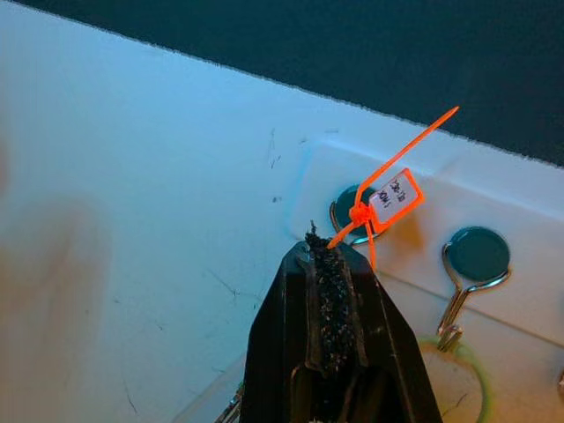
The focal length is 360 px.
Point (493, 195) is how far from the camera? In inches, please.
4.7 inches

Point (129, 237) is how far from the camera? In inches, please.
6.2 inches

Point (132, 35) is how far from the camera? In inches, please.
6.4 inches

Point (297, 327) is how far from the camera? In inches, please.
2.9 inches

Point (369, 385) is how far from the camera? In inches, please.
2.6 inches

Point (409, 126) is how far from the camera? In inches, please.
5.1 inches

